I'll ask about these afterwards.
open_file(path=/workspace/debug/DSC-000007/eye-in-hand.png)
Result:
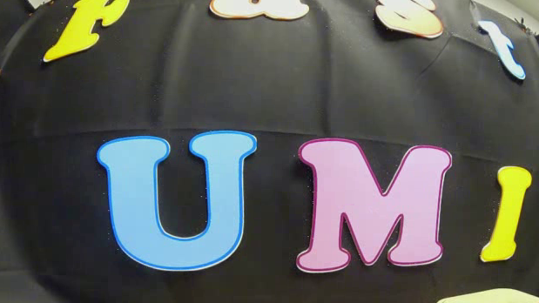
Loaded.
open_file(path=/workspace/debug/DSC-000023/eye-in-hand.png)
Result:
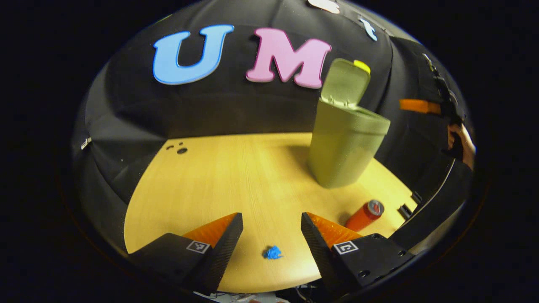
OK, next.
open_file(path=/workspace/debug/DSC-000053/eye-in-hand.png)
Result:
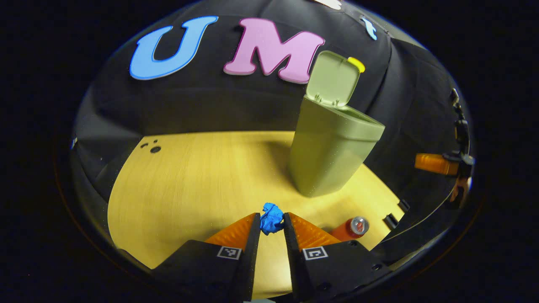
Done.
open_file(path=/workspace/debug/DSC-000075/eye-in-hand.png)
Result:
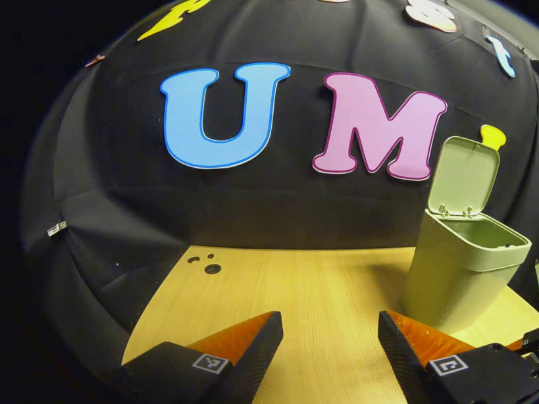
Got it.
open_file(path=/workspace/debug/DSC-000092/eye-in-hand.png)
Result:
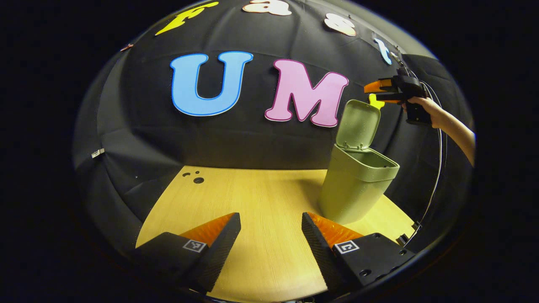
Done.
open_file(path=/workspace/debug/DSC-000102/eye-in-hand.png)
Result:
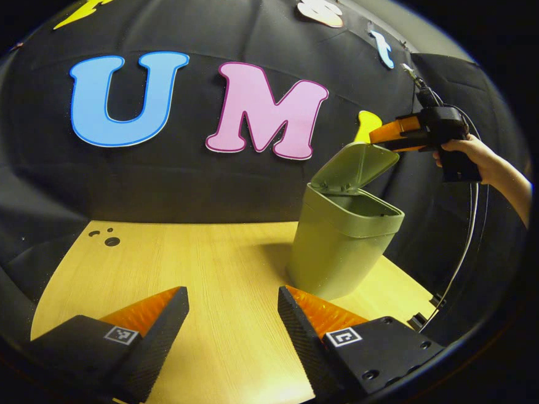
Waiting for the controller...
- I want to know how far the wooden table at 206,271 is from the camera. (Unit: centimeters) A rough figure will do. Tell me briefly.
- Approximately 49 cm.
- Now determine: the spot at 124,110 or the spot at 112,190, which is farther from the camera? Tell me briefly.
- Farther: the spot at 112,190
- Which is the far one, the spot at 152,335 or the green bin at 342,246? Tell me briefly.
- The green bin at 342,246 is further.
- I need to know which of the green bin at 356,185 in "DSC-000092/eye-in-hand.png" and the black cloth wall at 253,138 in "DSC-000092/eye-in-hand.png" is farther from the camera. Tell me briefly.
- The black cloth wall is the more distant one.
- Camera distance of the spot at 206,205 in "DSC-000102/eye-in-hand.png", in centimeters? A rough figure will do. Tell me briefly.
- 64 cm.
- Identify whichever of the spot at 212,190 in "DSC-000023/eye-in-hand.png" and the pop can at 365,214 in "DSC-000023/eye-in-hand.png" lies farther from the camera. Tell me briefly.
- The farther one is the spot at 212,190 in "DSC-000023/eye-in-hand.png".
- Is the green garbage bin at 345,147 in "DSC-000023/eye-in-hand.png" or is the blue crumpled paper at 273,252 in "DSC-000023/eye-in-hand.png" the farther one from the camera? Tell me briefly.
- I think the green garbage bin.
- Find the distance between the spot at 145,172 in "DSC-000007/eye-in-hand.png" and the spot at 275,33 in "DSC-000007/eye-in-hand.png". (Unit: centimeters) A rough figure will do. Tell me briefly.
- I'd say 46 cm.
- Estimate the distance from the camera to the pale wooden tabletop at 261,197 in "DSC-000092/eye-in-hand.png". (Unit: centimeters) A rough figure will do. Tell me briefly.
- About 54 cm from the camera.
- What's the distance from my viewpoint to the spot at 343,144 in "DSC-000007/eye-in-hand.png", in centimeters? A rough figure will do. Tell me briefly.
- 56 cm.
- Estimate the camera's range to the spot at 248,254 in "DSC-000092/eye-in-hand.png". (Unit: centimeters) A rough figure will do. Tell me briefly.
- The spot at 248,254 in "DSC-000092/eye-in-hand.png" sits about 28 cm away.
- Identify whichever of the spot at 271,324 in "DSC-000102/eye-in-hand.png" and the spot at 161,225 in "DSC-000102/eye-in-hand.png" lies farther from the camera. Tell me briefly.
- It's the spot at 161,225 in "DSC-000102/eye-in-hand.png".
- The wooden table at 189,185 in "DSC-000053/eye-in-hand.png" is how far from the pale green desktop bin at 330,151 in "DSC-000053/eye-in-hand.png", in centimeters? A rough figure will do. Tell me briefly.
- My estimate is 40 cm.
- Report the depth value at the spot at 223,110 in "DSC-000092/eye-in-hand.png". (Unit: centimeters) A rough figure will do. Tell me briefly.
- Depth: 48 cm.
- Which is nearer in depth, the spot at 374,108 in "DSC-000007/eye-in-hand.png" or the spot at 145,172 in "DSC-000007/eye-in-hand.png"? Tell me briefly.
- Pretty sure it's the spot at 145,172 in "DSC-000007/eye-in-hand.png".
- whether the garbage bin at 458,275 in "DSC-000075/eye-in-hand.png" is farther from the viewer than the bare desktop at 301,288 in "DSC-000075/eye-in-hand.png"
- No
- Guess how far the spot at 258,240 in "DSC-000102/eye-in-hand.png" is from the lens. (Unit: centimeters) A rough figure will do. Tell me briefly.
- Close to 68 cm.
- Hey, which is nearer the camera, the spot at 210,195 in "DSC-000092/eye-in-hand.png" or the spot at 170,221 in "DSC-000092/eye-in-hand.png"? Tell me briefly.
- The spot at 170,221 in "DSC-000092/eye-in-hand.png" is closer.
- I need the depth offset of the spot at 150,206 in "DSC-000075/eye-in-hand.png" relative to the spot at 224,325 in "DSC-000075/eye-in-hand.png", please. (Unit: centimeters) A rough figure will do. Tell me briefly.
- The spot at 150,206 in "DSC-000075/eye-in-hand.png" is 19 cm farther back.
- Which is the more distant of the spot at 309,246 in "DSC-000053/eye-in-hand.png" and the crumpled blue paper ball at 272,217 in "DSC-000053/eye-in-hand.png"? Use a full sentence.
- The more distant is the crumpled blue paper ball at 272,217 in "DSC-000053/eye-in-hand.png".
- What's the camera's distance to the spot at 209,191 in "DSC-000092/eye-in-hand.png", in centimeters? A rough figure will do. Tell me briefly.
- Around 54 cm.
